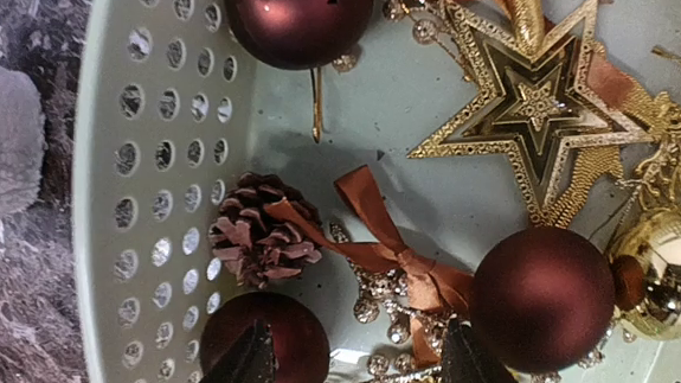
Sweeping your gaze down the frame from its upper edge, which would you notice first, the shiny gold ball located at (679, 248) or the gold star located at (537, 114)?
the gold star
Would moving the gripper left in the camera's view bring it closer to the shiny gold ball?
no
Suppose the image were accidentally flipped horizontally. Would the gold star then show up to the left or right of the shiny gold ball?
right
If the gripper is at the image centre, which way, left or right, must it move in the image to get away from the gold star?
left
Would a small pan to the left move the basket located at (181, 114) closer to the edge of the picture?
no
